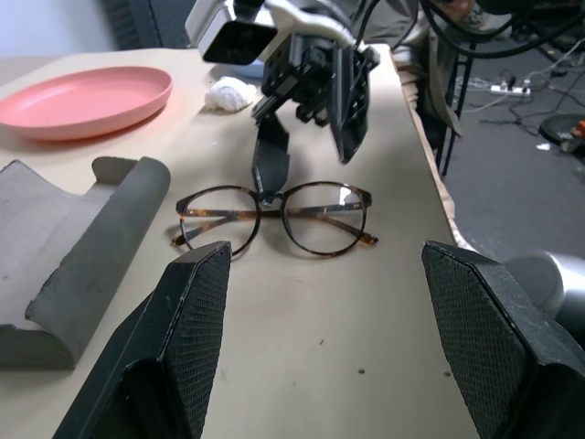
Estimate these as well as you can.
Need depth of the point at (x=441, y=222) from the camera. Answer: Around 0.244 m.
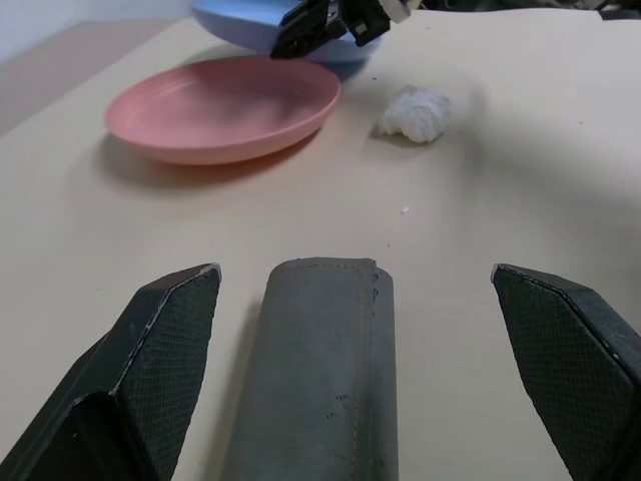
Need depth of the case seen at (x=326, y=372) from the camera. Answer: Around 0.157 m.
